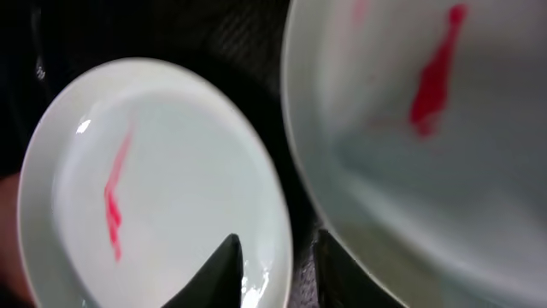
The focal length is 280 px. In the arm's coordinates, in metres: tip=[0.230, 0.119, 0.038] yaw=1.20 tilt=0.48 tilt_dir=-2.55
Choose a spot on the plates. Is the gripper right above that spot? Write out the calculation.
Plates: pixel (162, 188)
Where the gripper would land: (305, 213)
Gap right in the picture: about -0.082 m
Gap up in the picture: about 0.004 m
Picture right, in the arm's axes = (cos(yaw), sin(yaw)) = (cos(1.20), sin(1.20)) = (0.362, 0.932)
Picture up, in the arm's axes = (-sin(yaw), cos(yaw)) = (-0.932, 0.362)
Move = gap right * picture right + gap up * picture up = -0.082 * (0.362, 0.932) + 0.004 * (-0.932, 0.362) = (-0.033, -0.075) m
Goal = tip + move = (0.230, 0.119) + (-0.033, -0.075) = (0.197, 0.044) m
Length of the move = sqrt((-0.033)^2 + (-0.075)^2) = 0.082 m
Lined up (within 0.02 m)? 0.082 >= 0.02, so no
